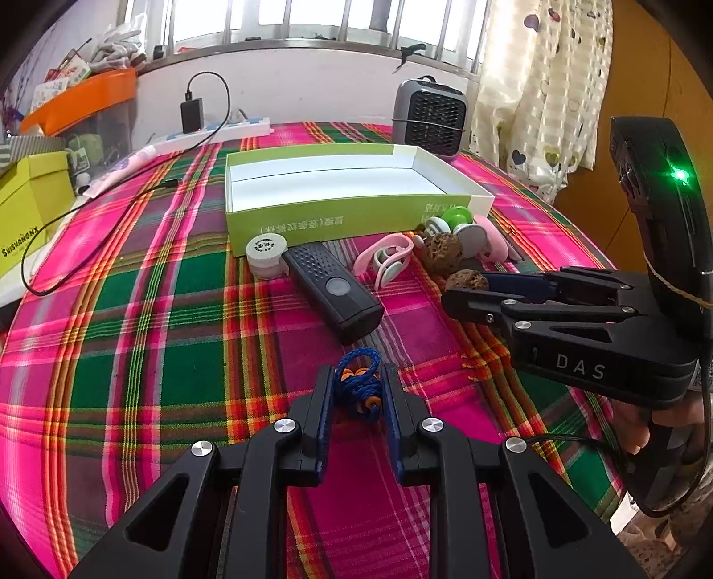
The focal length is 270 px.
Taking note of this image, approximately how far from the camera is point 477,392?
131 mm

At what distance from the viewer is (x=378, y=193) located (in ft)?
0.889

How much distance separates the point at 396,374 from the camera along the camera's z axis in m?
0.106

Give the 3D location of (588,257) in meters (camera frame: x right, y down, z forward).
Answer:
(0.317, -0.062, 0.271)

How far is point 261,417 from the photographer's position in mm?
111

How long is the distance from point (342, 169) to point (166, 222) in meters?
0.209

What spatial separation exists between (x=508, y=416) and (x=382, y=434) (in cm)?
7.1

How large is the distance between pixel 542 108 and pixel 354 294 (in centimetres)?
88.1

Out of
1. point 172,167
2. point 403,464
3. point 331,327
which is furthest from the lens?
point 172,167

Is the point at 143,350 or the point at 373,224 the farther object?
the point at 373,224

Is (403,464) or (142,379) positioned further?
(142,379)

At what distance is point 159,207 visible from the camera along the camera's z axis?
0.225 m

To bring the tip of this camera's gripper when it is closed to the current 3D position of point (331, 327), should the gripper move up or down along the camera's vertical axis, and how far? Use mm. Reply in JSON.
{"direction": "up", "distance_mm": 22}

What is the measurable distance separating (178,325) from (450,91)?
443 millimetres

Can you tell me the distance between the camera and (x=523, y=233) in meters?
0.268

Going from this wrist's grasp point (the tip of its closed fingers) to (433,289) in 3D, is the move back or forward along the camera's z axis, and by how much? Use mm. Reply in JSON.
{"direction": "forward", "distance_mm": 50}

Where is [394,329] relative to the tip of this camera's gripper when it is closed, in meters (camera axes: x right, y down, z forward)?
(0.022, -0.020, 0.024)

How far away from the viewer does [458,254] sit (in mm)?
181

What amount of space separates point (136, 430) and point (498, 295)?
19.9 centimetres

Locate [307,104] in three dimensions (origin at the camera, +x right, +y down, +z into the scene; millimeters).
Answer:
(-120, -485, 536)

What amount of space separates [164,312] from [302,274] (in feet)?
0.308

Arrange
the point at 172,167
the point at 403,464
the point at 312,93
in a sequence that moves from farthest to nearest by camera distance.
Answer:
the point at 312,93 > the point at 172,167 > the point at 403,464

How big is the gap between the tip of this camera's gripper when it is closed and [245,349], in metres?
0.059

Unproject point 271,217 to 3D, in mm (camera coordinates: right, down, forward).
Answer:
(-56, -56, 169)

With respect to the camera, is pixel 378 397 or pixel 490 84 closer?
pixel 378 397

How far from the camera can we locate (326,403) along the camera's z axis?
0.090 meters

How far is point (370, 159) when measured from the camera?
1.018ft
